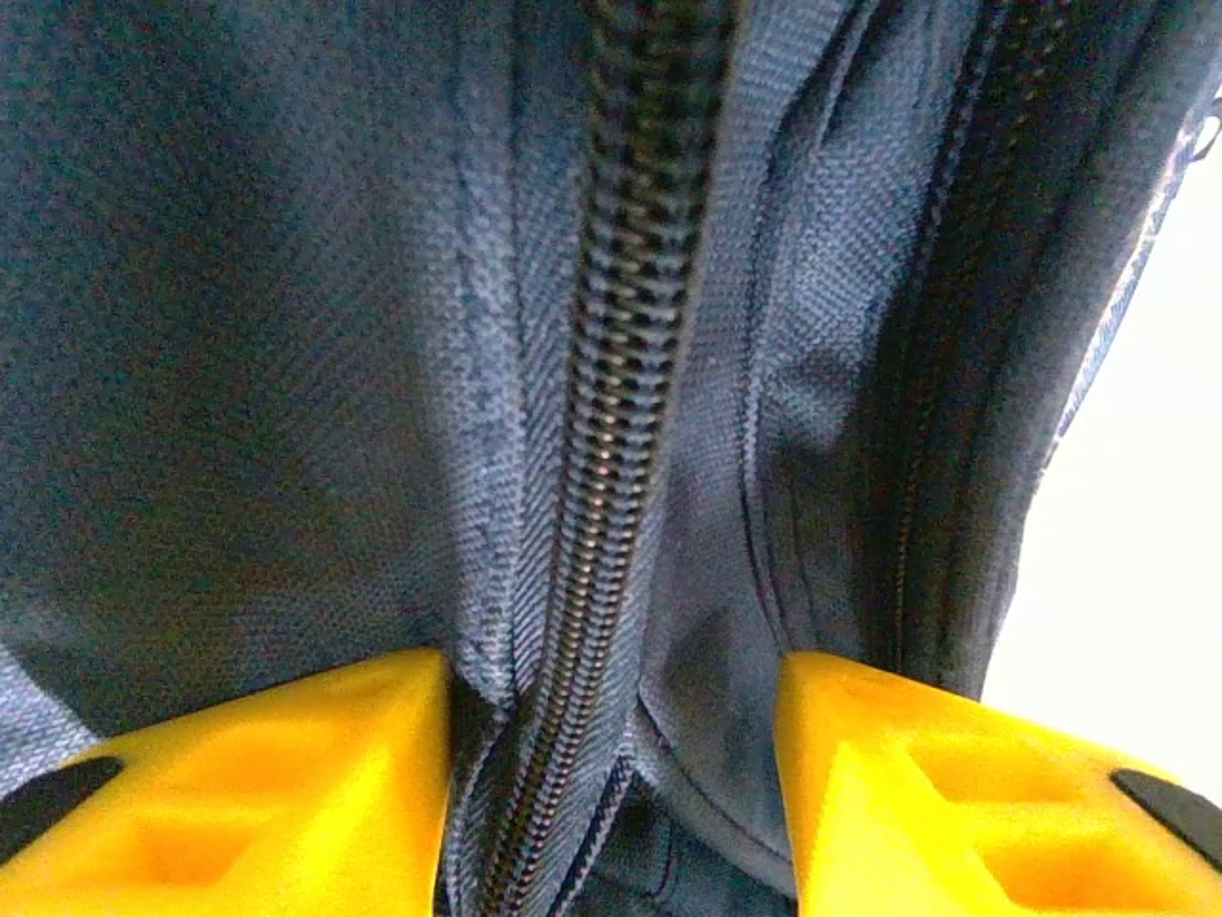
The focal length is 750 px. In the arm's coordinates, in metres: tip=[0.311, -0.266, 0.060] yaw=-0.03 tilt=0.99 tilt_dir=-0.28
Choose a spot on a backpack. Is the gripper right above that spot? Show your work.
Backpack: at (413, 276)
Spot straight below the gripper: (615, 688)
Error right in the image ≈ -0.002 m
Error up in the image ≈ 0.052 m
Image right, in the arm's axes = (cos(yaw), sin(yaw)) = (cos(-0.03), sin(-0.03)) = (1.000, -0.030)
Image up, in the arm's axes = (-sin(yaw), cos(yaw)) = (0.030, 1.000)
Move = error right × image right + error up × image up = -0.002 × (1.000, -0.030) + 0.052 × (0.030, 1.000) = (0.000, 0.052) m
New position = tip + move = (0.311, -0.266) + (0.000, 0.052) = (0.311, -0.214) m
Length of the move = √(0.000² + 0.052²) = 0.052 m
Lined up (within 0.02 m)? 0.052 ≥ 0.02, so no
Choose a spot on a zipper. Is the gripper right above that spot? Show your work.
Zipper: at (613, 405)
Spot straight below the gripper: (615, 688)
Error right in the image ≈ 0.003 m
Error up in the image ≈ 0.043 m
Image right, in the arm's axes = (cos(yaw), sin(yaw)) = (cos(-0.03), sin(-0.03)) = (1.000, -0.030)
Image up, in the arm's axes = (-sin(yaw), cos(yaw)) = (0.030, 1.000)
Move = error right × image right + error up × image up = 0.003 × (1.000, -0.030) + 0.043 × (0.030, 1.000) = (0.004, 0.043) m
New position = tip + move = (0.311, -0.266) + (0.004, 0.043) = (0.315, -0.223) m
Length of the move = √(0.004² + 0.043²) = 0.043 m
Lined up (within 0.02 m)? 0.043 ≥ 0.02, so no
